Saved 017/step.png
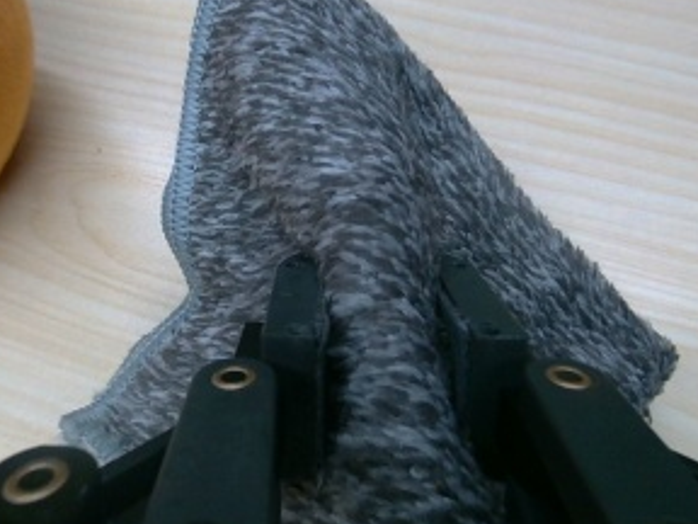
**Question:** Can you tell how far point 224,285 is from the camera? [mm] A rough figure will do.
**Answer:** The depth is 113 mm.

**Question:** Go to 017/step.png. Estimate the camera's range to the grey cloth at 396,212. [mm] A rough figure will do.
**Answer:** I'd say 95 mm.

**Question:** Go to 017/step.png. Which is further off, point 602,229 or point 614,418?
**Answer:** Point 602,229 sits farther back.

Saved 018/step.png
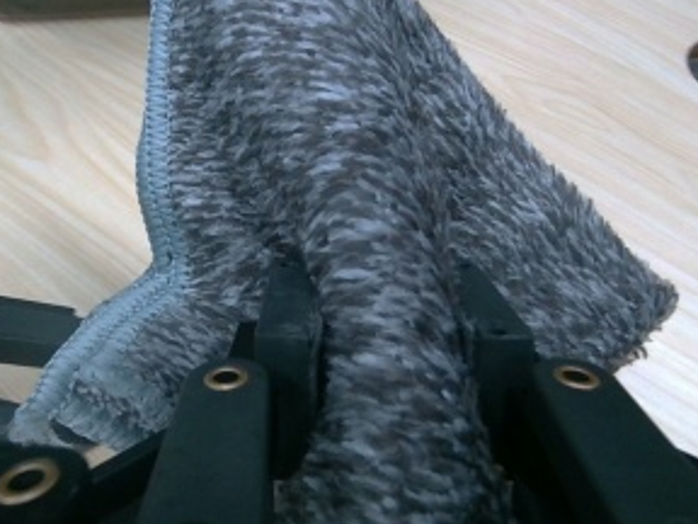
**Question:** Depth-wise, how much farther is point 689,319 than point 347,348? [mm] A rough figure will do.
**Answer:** Point 689,319 is 152 mm farther back.

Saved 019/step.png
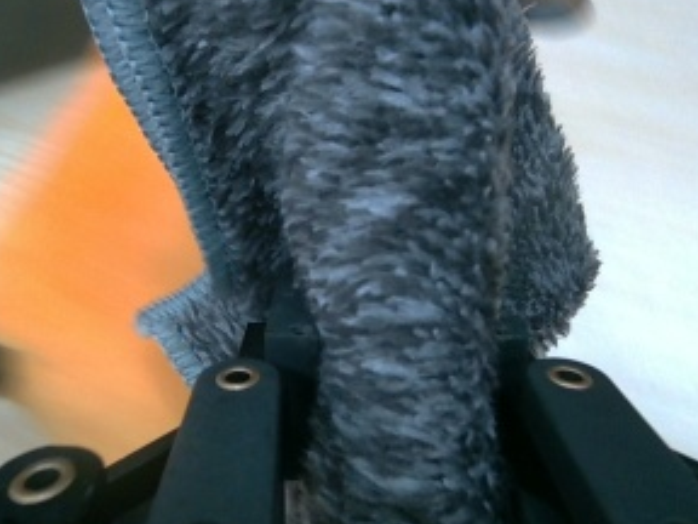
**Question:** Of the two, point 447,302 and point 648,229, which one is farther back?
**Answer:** I'd go with point 648,229.

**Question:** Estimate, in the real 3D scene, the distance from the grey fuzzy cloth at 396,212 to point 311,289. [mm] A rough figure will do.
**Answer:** Just about 17 mm.

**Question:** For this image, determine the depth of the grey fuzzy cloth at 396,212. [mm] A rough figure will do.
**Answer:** Approximately 71 mm.

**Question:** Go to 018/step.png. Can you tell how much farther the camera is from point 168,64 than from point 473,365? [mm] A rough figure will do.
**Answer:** Estimated 28 mm.

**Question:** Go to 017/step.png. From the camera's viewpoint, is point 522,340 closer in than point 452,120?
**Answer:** yes

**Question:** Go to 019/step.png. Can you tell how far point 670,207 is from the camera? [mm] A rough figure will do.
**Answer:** About 243 mm.

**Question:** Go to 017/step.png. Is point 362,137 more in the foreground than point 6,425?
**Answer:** yes

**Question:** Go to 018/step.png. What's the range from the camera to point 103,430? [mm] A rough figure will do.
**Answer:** Point 103,430 sits about 96 mm away.

